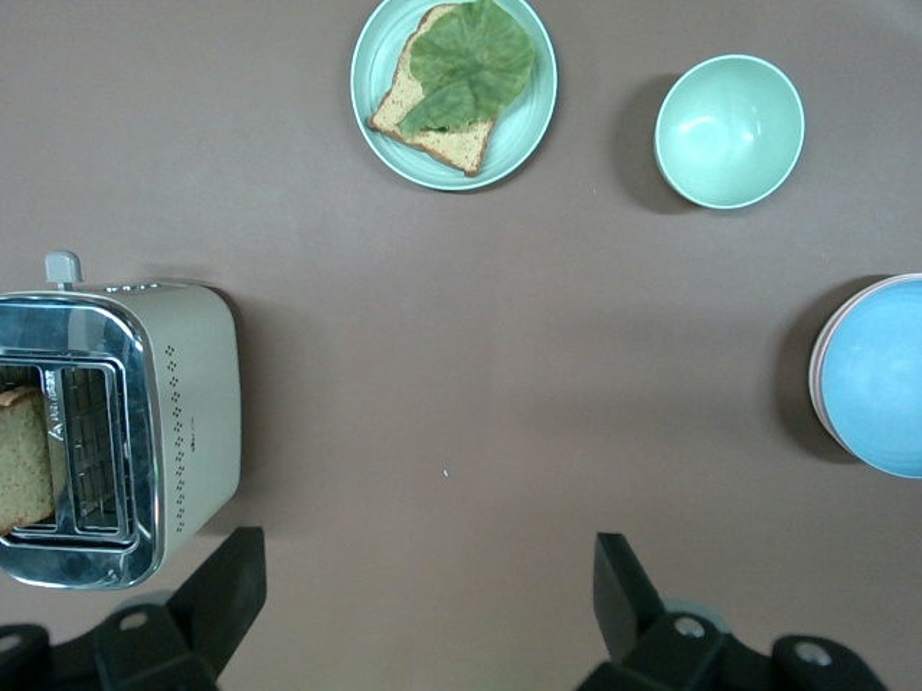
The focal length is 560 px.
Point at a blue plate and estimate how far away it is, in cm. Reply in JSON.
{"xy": [880, 379], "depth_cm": 57.2}
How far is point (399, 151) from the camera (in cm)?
55.6
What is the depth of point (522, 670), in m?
0.664
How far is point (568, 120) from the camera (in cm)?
55.6
